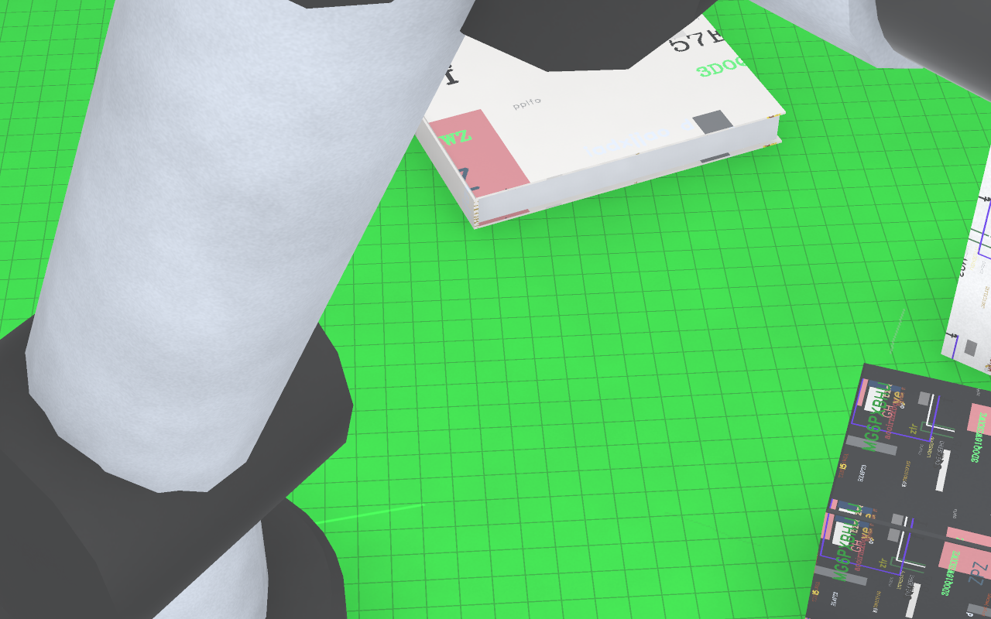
Between the spot at (x=903, y=359) and the spot at (x=856, y=506), the one that lies farther from the camera is the spot at (x=903, y=359).
Relative to the camera, the spot at (x=984, y=182) sits at a depth of 64 centimetres.
Comparing the spot at (x=282, y=403) with the spot at (x=495, y=178), the object at greater depth is the spot at (x=495, y=178).
From the look of it, the spot at (x=609, y=159) is 76 centimetres from the camera.
distance from the spot at (x=282, y=403) to the spot at (x=984, y=182) is roughly 27 centimetres
In the real scene, the spot at (x=609, y=159) and the spot at (x=903, y=359) are separated by 14 centimetres, point to point.
The distance from the camera to the spot at (x=311, y=227) is 38 centimetres.
The distance separating the spot at (x=311, y=227) and the spot at (x=495, y=178) is roughly 37 centimetres.
